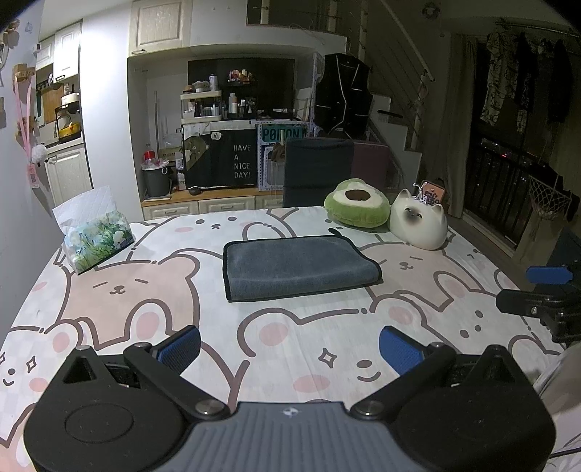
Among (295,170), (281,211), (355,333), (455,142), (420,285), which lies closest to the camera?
(355,333)

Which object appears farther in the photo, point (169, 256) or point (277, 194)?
point (277, 194)

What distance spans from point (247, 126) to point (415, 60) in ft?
5.49

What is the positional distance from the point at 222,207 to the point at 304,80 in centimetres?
130.6

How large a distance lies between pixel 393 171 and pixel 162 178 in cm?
208.3

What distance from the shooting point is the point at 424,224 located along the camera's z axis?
60.8 centimetres

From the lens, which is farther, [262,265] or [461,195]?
[461,195]

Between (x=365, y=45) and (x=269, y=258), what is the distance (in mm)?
2160

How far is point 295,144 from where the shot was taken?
48.58 inches

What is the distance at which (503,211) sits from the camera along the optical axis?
218.5 centimetres

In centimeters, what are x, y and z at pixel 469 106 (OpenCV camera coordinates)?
(196.8, -173.5, 209.7)

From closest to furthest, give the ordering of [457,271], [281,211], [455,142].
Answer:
1. [457,271]
2. [281,211]
3. [455,142]

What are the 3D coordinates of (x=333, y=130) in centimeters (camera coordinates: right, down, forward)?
(35.8, -108.5, 197.2)

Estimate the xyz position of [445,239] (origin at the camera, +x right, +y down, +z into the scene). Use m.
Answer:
(0.410, -0.069, 0.630)

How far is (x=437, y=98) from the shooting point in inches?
90.13

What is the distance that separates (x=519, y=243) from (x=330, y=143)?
7.123 ft

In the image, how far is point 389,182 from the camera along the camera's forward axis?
7.902ft

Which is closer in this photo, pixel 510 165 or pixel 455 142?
pixel 510 165

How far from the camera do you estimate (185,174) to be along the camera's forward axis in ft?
6.81

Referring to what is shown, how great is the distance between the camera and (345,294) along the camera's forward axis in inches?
19.39

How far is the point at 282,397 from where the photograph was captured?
1.052 ft

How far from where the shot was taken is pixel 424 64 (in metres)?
1.74

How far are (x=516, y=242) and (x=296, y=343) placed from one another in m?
2.90
